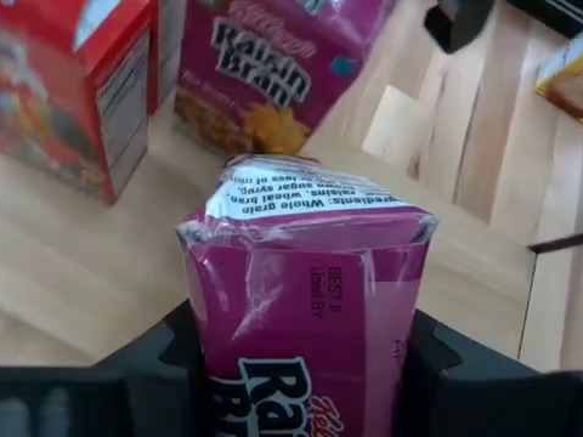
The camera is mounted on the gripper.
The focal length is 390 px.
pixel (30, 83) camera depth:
127 millimeters
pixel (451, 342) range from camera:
69 millimeters
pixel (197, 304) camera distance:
68 millimeters
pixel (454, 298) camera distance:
269 millimeters
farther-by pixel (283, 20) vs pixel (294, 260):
76 millimeters
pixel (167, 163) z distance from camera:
232 millimeters
